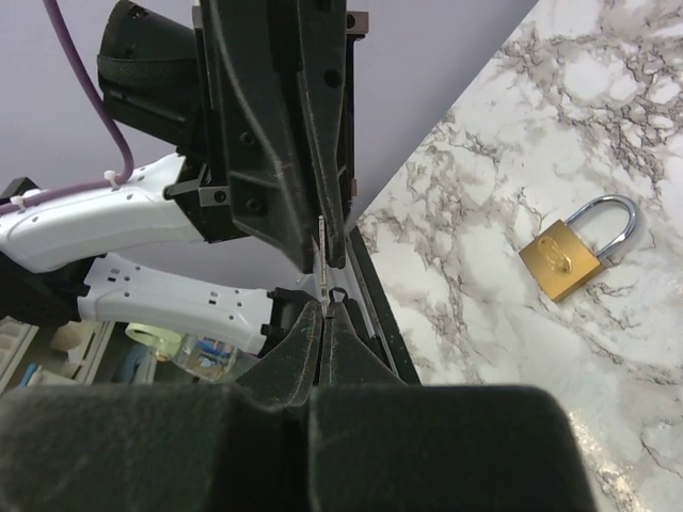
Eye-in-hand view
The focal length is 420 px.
> What's the distance to the spot at [237, 356] from the camera position (metres)? Answer in JSON.
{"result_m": 0.863}
> Camera-to-padlock @ [560, 257] range (metres)? Answer in JSON.
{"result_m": 0.369}
> does the spot at [440, 48] sit further than 0.3 meters away from the lens
Answer in JSON.
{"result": true}
